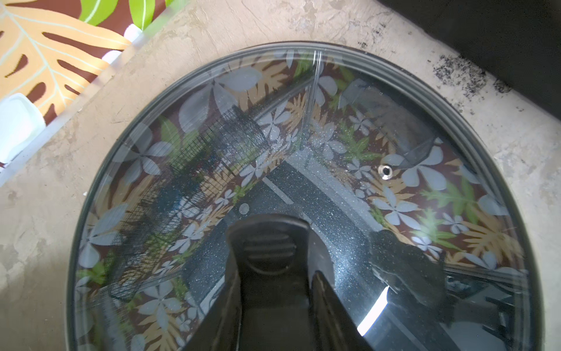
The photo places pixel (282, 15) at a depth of 0.263 metres.
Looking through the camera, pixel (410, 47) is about 0.239 metres away.
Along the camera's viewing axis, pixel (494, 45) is 0.199 metres out.
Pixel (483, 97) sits 0.223 metres from the camera.
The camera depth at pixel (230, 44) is 0.265 metres.
